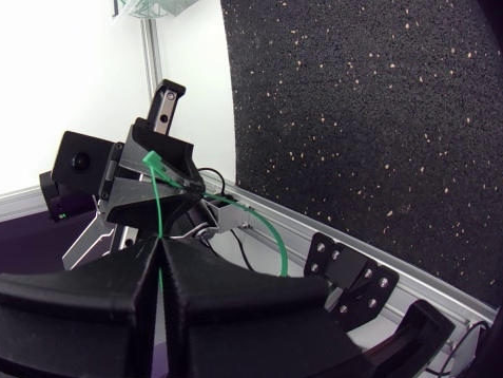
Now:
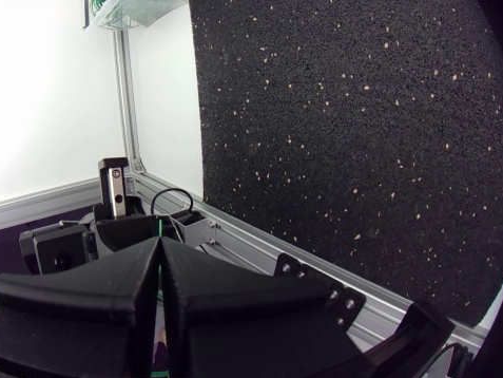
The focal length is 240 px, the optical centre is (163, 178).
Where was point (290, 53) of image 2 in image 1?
[320, 35]
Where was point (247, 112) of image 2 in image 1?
[280, 93]
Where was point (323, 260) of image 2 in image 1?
[356, 239]
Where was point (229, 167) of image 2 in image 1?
[263, 148]
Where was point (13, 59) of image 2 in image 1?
[41, 47]
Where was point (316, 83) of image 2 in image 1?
[346, 63]
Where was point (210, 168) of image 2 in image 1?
[243, 151]
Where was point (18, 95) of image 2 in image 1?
[47, 82]
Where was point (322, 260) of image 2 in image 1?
[355, 239]
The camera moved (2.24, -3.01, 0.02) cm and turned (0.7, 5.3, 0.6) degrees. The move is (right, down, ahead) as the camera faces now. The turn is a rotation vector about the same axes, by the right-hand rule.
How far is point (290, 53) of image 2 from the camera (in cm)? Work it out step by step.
Same point in image 1: (320, 35)
Lens distortion: too large to triangulate
Estimated depth ~ 25.4 cm
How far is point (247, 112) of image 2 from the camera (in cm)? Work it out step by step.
Same point in image 1: (280, 93)
Lens distortion: too large to triangulate
Estimated depth ~ 35.3 cm
